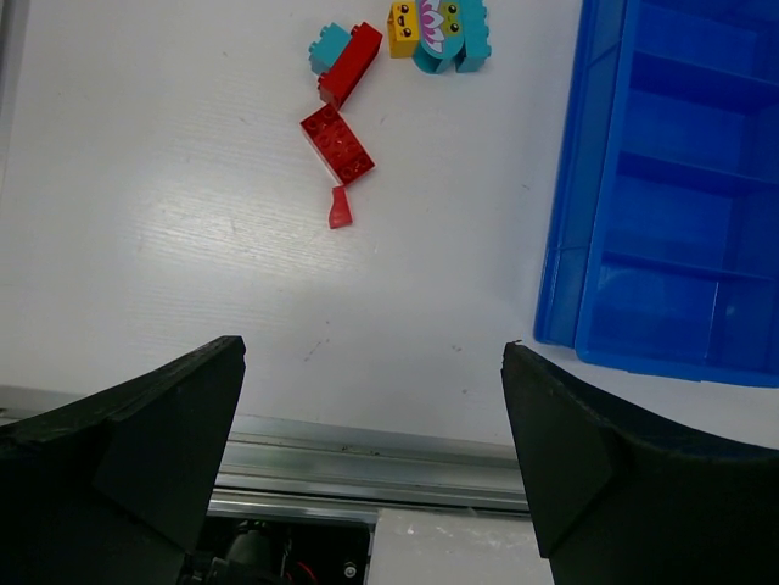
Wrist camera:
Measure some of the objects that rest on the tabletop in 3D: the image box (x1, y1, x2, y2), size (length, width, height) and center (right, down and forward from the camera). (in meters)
teal toy brick: [309, 23, 352, 76]; [0.037, 0.023, 0.031]; [-0.051, -0.196, 0.393] m
small red plastic piece: [319, 23, 382, 110]; [0.067, 0.025, 0.031]; [-0.033, -0.184, 0.396] m

